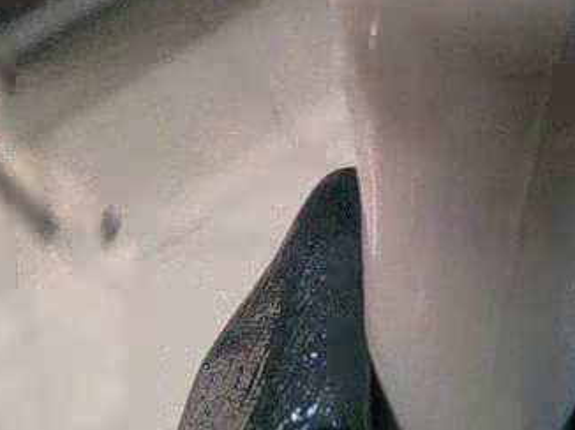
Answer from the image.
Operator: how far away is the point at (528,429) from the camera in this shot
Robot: roughly 6.3 cm
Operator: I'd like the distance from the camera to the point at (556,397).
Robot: roughly 6.1 cm
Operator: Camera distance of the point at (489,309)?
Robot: roughly 5.6 cm
